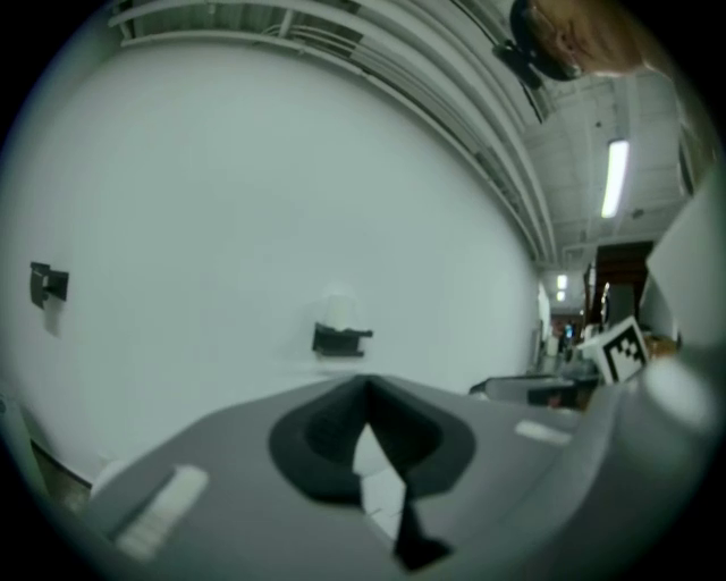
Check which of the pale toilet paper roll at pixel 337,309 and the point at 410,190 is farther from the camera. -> the point at 410,190
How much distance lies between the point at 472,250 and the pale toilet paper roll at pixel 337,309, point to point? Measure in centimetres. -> 109.5 cm
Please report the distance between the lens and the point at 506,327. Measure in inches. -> 58.7 in
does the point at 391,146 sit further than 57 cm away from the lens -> yes
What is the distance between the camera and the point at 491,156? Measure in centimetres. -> 106.1 cm
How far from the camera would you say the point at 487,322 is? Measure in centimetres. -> 119.1 cm
